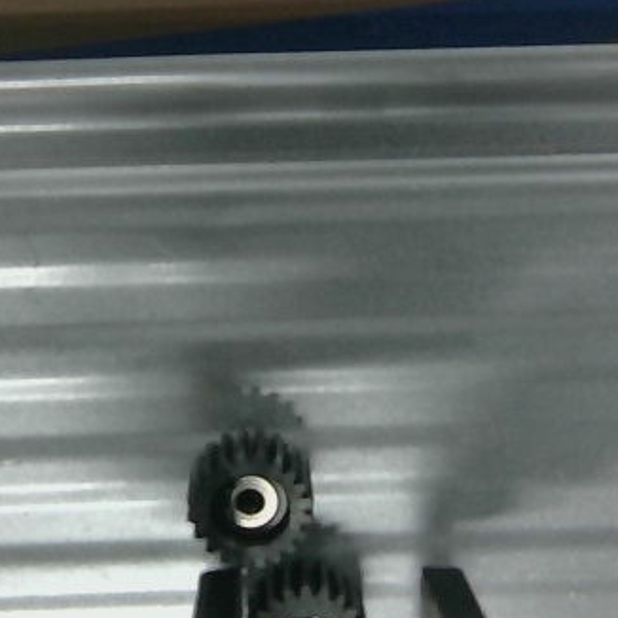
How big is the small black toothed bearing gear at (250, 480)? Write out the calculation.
Physical span: about 2.3 cm
Opposite edges: (250, 429), (250, 565)
Apparent span = 565 - 429 = 136 px
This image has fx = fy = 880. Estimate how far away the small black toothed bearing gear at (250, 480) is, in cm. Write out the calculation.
Depth = focal length * physical span / apparent span = 880 * 2.3 / 136 = 14.9 cm
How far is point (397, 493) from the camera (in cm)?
15.7
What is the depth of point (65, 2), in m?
0.147
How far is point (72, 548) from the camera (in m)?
0.158
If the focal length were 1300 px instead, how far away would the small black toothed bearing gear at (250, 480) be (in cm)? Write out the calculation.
Depth = focal length * physical span / apparent span = 1300 * 2.3 / 136 = 22.0 cm
